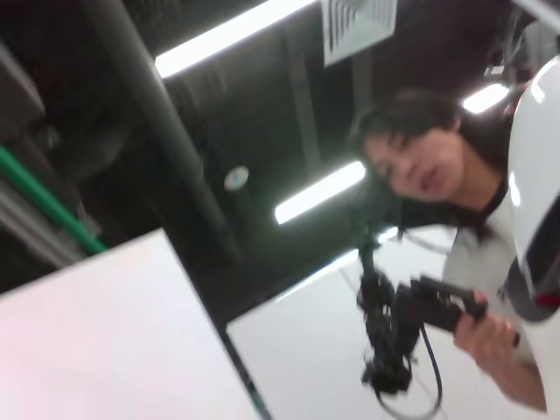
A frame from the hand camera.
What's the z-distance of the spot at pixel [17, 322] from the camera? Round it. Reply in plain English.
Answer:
Estimated at 98 cm.
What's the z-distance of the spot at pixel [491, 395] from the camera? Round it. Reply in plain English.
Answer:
Estimated at 133 cm.
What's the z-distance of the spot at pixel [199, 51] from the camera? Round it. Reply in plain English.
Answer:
Estimated at 274 cm.
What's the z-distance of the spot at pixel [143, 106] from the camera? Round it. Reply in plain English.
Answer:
Estimated at 294 cm.
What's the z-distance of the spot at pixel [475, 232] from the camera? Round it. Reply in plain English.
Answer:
Estimated at 93 cm.
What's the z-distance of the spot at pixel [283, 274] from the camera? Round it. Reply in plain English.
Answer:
Estimated at 518 cm.
